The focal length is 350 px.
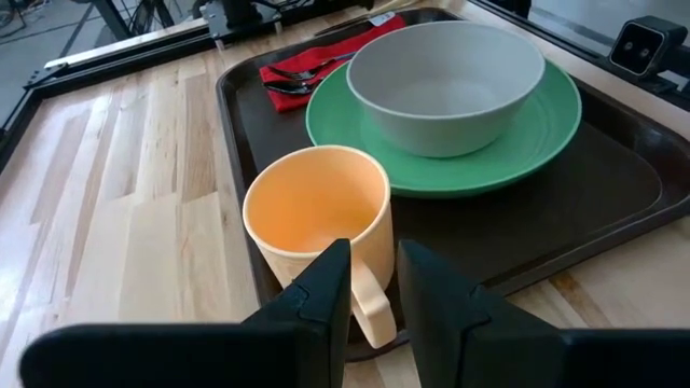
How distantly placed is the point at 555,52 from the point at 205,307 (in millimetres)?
495

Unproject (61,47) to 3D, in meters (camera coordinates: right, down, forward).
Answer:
(-2.619, -1.371, 3.172)

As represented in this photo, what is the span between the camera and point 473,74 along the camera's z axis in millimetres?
375

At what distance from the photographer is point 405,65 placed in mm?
387

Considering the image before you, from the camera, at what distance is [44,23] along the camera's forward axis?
12.519 feet

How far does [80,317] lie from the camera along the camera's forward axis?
0.284 m

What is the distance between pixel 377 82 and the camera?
375 mm

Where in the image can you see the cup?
(318,210)

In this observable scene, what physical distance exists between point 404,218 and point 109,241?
0.285 m

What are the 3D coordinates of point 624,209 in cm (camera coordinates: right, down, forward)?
(21.7, 1.0, 27.1)

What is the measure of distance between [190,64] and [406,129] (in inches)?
18.25

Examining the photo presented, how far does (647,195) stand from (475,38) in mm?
212

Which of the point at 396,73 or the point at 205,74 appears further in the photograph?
the point at 205,74

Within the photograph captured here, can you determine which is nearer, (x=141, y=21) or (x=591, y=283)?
(x=591, y=283)

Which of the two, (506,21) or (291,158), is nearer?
(291,158)

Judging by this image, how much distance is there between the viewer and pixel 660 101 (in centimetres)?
34.6

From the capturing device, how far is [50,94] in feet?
1.931

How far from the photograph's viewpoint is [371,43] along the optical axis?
0.363 meters
